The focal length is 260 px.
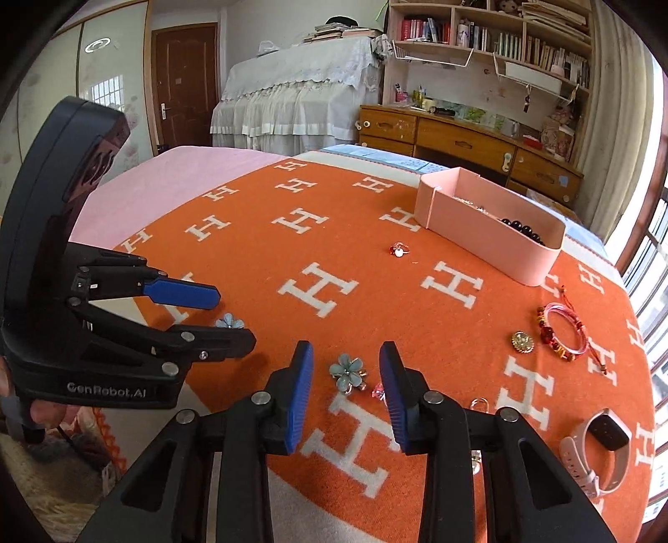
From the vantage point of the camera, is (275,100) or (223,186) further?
(275,100)

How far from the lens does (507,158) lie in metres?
0.879

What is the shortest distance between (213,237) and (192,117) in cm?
339.2

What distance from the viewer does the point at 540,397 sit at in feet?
0.406

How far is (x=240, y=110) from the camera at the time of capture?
1550 millimetres

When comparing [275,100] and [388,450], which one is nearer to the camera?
[388,450]

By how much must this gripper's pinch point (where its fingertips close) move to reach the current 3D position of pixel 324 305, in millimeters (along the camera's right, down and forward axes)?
(-16, -22, 54)

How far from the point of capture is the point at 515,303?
0.188 m

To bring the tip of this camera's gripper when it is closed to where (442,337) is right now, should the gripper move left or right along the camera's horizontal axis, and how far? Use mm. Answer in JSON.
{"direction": "right", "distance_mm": 65}

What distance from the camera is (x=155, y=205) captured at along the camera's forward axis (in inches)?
24.55

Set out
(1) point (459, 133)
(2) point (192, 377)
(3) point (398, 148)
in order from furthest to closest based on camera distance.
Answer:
(3) point (398, 148) → (1) point (459, 133) → (2) point (192, 377)

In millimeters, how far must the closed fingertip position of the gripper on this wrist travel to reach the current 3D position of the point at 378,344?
37

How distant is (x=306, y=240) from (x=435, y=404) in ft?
0.666

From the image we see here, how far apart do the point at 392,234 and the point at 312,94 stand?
1466mm

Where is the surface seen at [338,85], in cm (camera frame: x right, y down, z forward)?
(-3.8, -115.3, 114.3)

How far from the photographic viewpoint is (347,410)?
0.417 feet

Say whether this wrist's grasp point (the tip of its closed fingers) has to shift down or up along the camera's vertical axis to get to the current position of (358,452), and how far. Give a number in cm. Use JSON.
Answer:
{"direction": "down", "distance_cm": 4.7}

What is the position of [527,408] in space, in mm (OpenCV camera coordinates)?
(117, 78, 120)

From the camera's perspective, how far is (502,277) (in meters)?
0.213

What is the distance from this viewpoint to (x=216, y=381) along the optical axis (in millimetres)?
135

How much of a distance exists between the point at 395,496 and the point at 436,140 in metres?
1.324

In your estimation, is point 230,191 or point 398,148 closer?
point 230,191

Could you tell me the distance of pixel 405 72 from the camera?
1239 millimetres

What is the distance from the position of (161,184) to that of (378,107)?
1117 millimetres

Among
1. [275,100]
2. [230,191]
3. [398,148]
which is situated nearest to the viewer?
[230,191]

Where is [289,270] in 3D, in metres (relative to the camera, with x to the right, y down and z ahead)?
(-0.047, -0.014, 0.212)

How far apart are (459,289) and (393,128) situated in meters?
1.260
